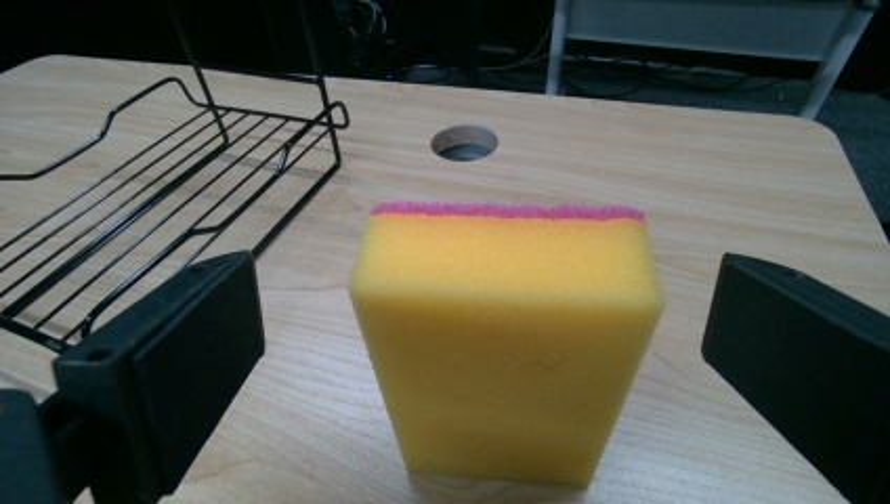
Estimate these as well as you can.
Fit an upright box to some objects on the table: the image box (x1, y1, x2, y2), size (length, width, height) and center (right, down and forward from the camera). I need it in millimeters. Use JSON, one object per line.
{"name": "yellow sponge", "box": [351, 202, 663, 485], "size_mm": [66, 30, 111], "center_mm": [17, 39, 144]}

